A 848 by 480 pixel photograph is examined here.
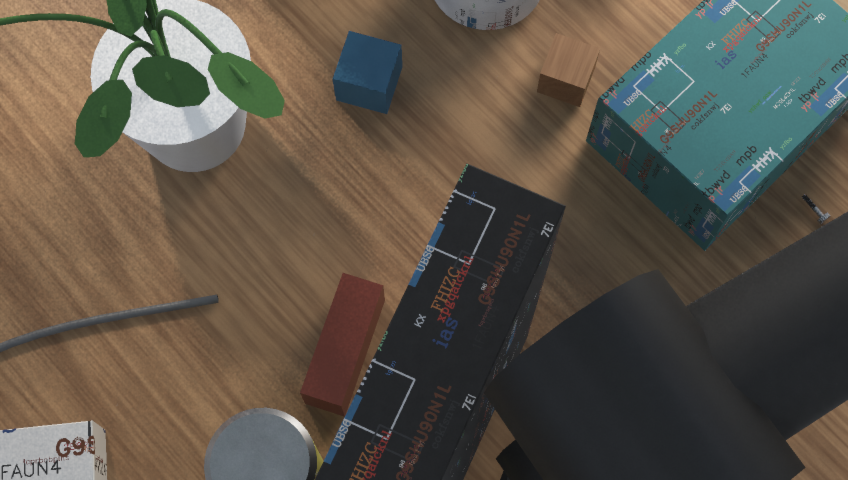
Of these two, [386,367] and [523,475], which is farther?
[523,475]

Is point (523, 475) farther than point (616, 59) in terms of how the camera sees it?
No

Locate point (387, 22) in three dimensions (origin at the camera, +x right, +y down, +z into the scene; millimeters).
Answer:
(-27, -160, 1023)

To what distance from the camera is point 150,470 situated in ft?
3.041

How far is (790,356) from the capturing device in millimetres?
523

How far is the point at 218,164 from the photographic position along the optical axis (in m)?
0.989

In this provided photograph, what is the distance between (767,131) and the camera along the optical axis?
91.2 cm

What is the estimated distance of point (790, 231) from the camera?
974mm

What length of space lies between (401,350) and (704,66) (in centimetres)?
37.2

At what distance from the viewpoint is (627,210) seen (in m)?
0.980

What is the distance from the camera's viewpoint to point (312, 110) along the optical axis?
1.003m

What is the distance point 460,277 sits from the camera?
2.200ft

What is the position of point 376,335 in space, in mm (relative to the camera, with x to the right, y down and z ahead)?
(-33, 66, 954)

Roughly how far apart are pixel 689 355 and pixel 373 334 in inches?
18.37

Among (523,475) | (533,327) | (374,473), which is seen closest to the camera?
(374,473)

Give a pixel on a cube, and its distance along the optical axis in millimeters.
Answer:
[367,72], 969 millimeters

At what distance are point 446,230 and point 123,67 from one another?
330 mm

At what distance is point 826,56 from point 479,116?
0.243m
